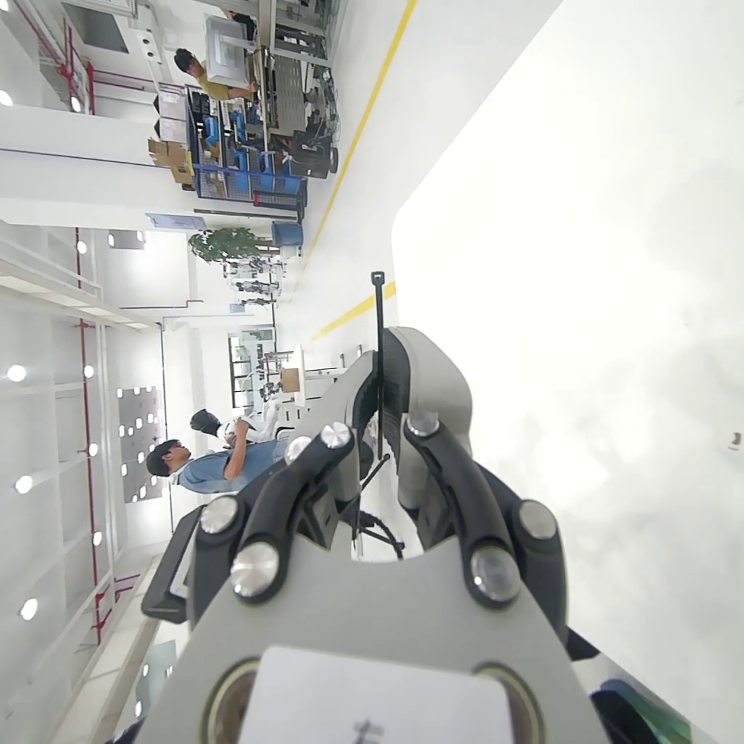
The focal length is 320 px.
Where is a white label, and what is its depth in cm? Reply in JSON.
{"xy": [308, 696], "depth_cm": 4.3}
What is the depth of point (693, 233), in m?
0.21
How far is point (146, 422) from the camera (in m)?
6.00
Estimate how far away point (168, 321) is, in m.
6.20
